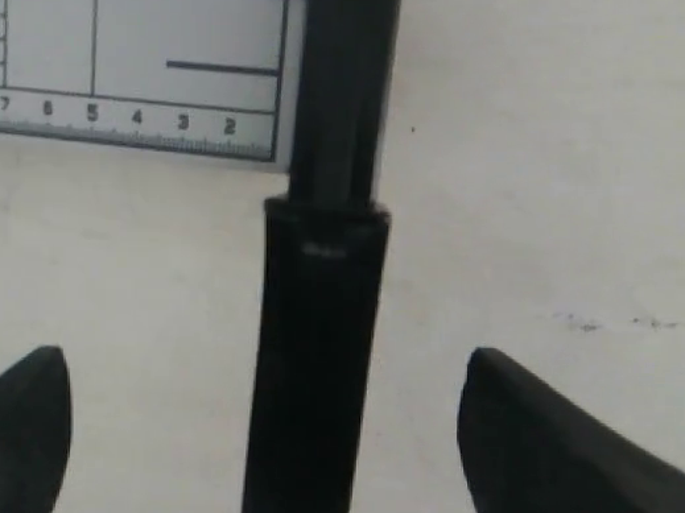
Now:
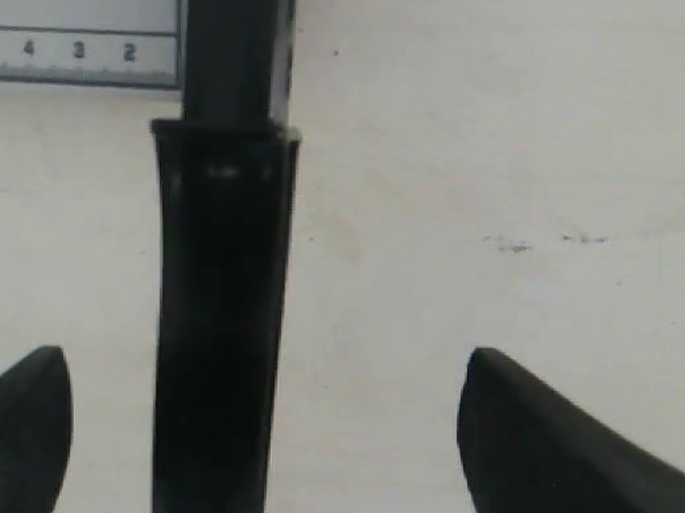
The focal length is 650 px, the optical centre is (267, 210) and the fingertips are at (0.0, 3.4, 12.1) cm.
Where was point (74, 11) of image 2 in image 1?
[182, 87]
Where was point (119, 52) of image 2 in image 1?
[220, 126]
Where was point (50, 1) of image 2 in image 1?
[161, 78]
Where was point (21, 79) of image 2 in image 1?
[127, 144]
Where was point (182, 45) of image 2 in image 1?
[285, 126]
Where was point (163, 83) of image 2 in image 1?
[258, 156]
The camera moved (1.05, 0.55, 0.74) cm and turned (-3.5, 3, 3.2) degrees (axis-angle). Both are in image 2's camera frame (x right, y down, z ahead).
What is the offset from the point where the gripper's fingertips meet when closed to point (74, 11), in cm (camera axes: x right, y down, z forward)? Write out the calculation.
Same point in image 1: (182, 87)
Lens distortion: small
With the camera's turn undone = (182, 87) rotated by (3.5, -3, -3.2) degrees = (138, 50)
Parallax in x = 138 - 74 = 64 px
Pixels from centre = 138 - 267 = -129 px
Depth = (focal length · move right - pixels from centre · move ahead) / parallax = (650 · 1.05 - (-129) · 0.74) / 64 = (682.5 - (-95.46)) / 64 = 777.96 / 64 = 12.2 cm
Right of the camera = (x - centre x) · depth / focal length = (74 - 267) · 12.2 / 650 = -3.6 cm
Down from the camera = (y - centre y) · depth / focal length = (11 - 210) · 12.2 / 650 = -3.7 cm
Offset = (right, down, depth) - fingertips = (-3.6, -3.7, 12.2) - (0.0, 3.4, 12.1) = (-3.6, -7.1, 0.1) cm
Between the fingers? no
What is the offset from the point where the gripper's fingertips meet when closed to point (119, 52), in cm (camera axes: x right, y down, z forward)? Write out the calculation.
Same point in image 1: (220, 126)
Lens distortion: small
With the camera's turn undone = (220, 126) rotated by (3.5, -3, -3.2) degrees = (179, 88)
Parallax in x = 179 - 119 = 60 px
Pixels from centre = 179 - 267 = -88 px
Depth = (focal length · move right - pixels from centre · move ahead) / parallax = (650 · 1.05 - (-88) · 0.74) / 60 = (682.5 - (-65.12)) / 60 = 747.62 / 60 = 12.5 cm
Right of the camera = (x - centre x) · depth / focal length = (119 - 267) · 12.5 / 650 = -2.8 cm
Down from the camera = (y - centre y) · depth / focal length = (52 - 210) · 12.5 / 650 = -3.0 cm
Offset = (right, down, depth) - fingertips = (-2.8, -3.0, 12.5) - (0.0, 3.4, 12.1) = (-2.8, -6.4, 0.4) cm
Between the fingers? no
